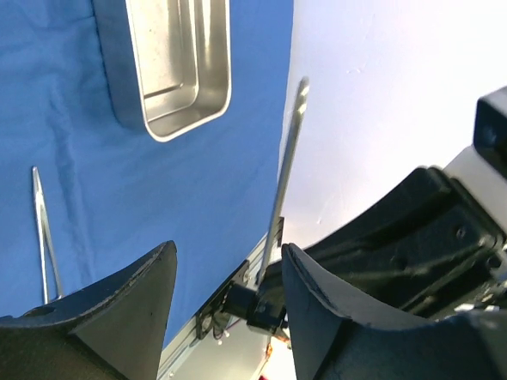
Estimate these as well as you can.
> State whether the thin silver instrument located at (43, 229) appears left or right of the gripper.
left
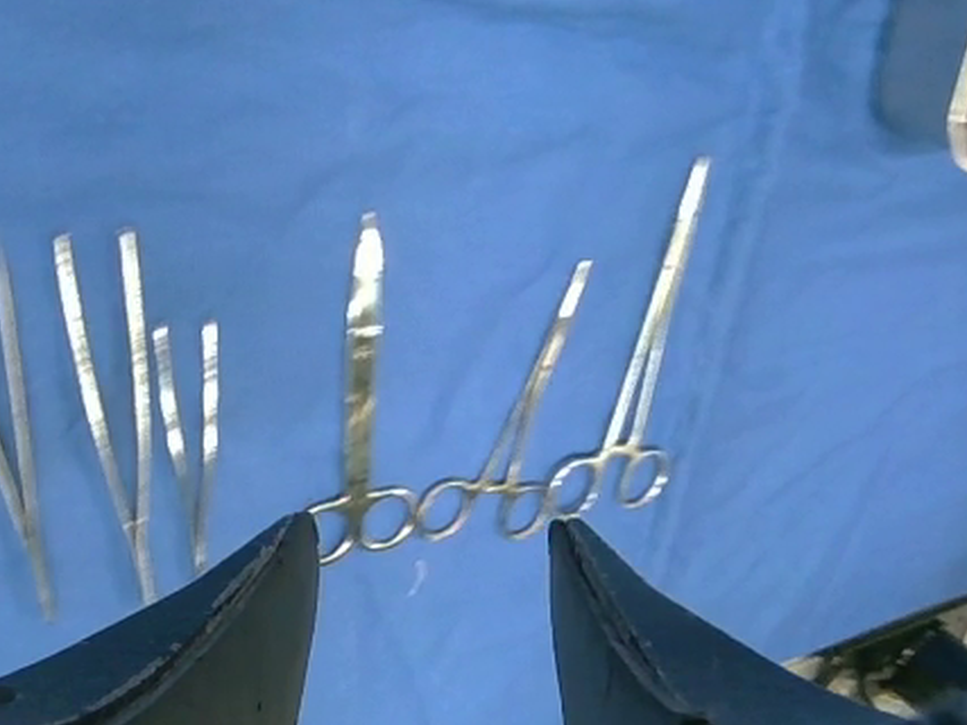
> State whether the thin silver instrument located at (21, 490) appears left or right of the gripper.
left
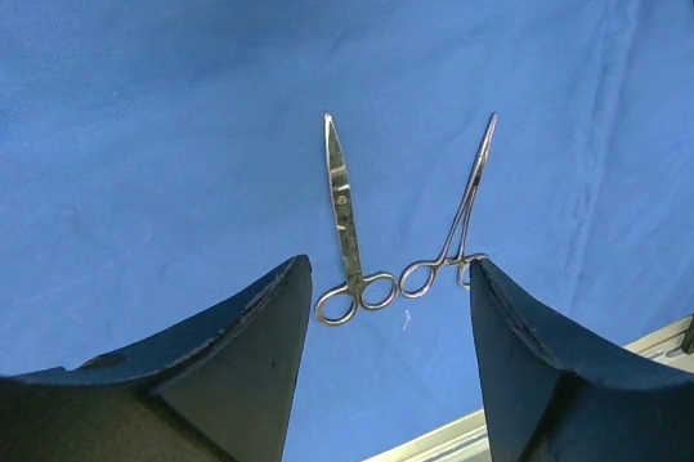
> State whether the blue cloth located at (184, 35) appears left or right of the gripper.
left
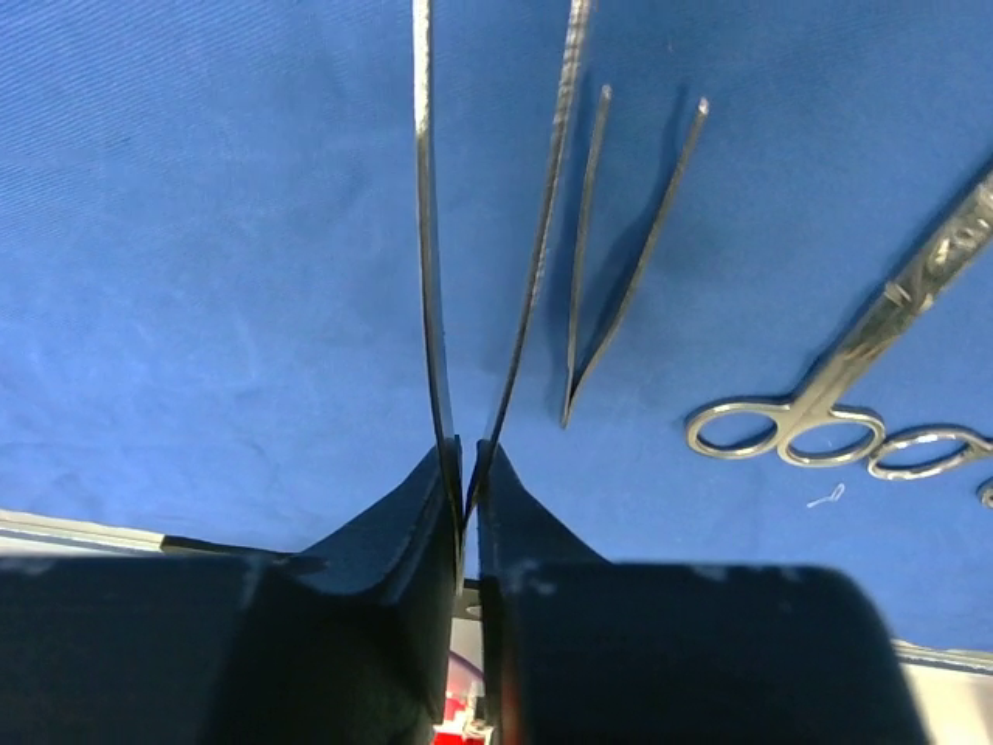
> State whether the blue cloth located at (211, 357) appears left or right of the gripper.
left
